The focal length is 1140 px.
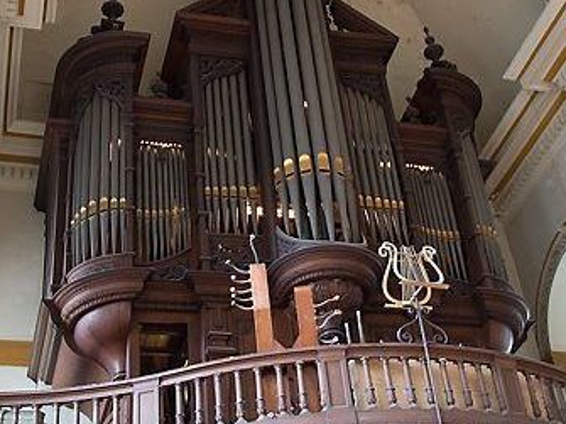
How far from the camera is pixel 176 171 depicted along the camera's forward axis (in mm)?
9041

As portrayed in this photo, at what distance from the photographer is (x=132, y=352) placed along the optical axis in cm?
804

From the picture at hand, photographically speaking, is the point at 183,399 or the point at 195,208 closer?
the point at 183,399

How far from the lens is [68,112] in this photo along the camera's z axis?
9681 mm

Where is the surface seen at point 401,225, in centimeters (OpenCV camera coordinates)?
(92, 11, 889)

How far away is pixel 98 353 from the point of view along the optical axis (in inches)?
321

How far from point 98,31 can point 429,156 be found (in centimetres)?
311

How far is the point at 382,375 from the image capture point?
266 inches

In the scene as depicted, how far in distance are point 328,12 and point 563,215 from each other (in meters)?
2.91

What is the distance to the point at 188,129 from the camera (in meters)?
9.39

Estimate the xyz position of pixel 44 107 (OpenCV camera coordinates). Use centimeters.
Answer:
(-224, -99, 1072)

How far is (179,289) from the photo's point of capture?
8.23 meters

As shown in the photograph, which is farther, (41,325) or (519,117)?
(519,117)

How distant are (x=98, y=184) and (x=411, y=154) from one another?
2916 mm

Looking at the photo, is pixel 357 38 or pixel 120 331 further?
pixel 357 38

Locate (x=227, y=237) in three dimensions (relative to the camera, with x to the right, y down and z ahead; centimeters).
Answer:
(-42, 19, 854)

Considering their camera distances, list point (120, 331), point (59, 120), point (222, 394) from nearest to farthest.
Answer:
point (222, 394)
point (120, 331)
point (59, 120)

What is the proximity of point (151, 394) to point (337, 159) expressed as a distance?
8.91 ft

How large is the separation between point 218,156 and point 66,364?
1.99 m

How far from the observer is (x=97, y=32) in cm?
969

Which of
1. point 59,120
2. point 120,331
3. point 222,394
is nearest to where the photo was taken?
point 222,394

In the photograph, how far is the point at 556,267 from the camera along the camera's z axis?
10.6 meters

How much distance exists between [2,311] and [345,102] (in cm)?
342
